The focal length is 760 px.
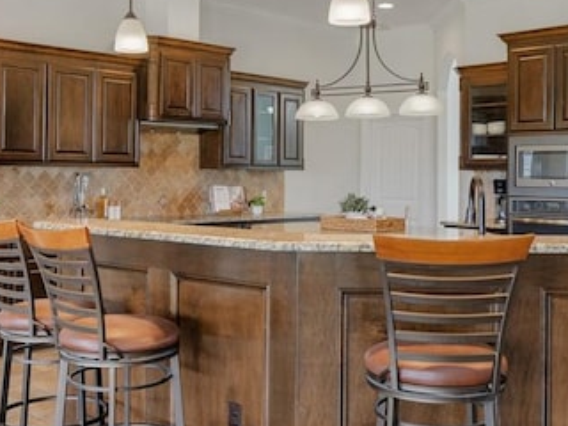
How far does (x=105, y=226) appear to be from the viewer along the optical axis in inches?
131

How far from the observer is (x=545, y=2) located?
6.69m

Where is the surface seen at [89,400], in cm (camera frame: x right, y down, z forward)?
(-92, 88, 365)

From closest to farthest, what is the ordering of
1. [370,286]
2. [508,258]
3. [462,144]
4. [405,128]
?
1. [508,258]
2. [370,286]
3. [462,144]
4. [405,128]

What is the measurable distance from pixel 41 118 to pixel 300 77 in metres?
3.53

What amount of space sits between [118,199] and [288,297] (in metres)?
4.24

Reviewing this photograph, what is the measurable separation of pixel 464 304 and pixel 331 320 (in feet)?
1.52

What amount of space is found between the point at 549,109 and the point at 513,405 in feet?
12.6

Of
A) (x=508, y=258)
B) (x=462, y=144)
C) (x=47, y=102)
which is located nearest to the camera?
(x=508, y=258)

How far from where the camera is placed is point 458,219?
768cm

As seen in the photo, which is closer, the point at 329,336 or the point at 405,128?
the point at 329,336

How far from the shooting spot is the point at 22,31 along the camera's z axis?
602 centimetres

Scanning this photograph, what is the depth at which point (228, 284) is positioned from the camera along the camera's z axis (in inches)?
113

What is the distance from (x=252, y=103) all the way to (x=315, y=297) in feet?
16.3

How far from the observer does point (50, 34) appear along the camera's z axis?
20.4 feet

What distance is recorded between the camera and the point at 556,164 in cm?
595

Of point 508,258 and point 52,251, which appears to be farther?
point 52,251

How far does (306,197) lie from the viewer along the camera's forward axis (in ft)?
28.0

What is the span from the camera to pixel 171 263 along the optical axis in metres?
3.06

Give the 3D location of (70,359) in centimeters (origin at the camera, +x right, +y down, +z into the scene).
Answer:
(-76, 52, 275)

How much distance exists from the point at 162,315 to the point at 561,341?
1.53 m

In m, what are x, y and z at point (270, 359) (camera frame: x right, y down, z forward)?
(-0.05, 0.52, 2.76)

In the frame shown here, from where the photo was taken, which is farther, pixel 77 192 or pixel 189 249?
pixel 77 192
